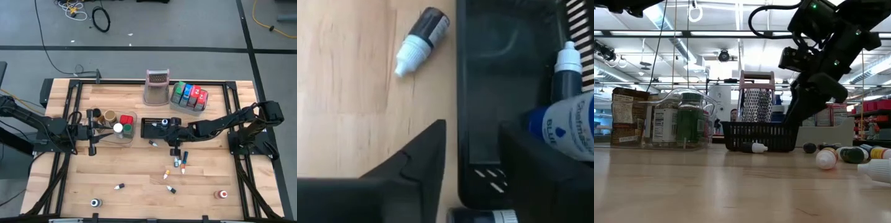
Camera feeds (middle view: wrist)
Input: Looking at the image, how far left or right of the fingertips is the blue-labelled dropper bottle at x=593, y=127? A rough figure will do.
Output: Right by 5 centimeters
